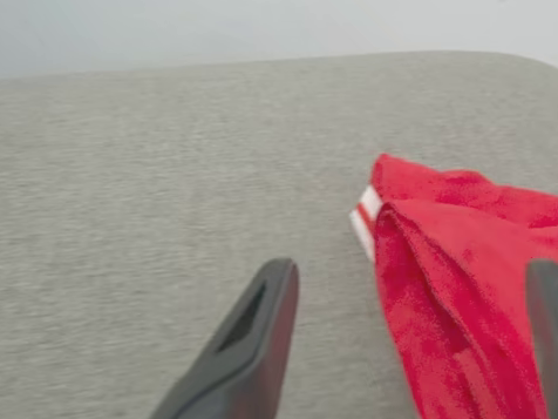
less depth (the spot at 93,80 vs the spot at 366,21): the spot at 93,80
closer to viewer the spot at 231,162 vs the spot at 306,22: the spot at 231,162
the spot at 375,105 distance to camera: 326mm
the spot at 86,31 distance from the spot at 156,377: 449mm
depth reading for the spot at 86,31: 564mm
